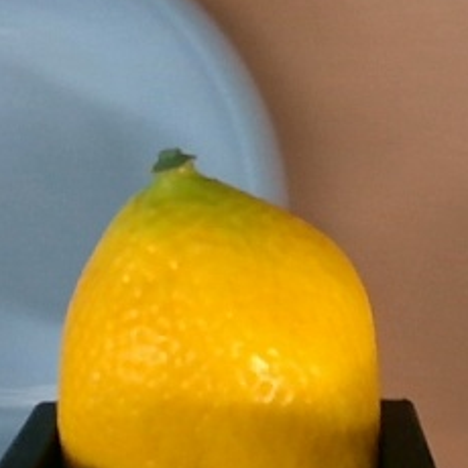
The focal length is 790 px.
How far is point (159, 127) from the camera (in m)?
0.266
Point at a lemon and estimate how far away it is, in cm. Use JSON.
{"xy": [220, 403], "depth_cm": 12.4}
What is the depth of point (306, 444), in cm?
12.7
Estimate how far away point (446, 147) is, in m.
0.270
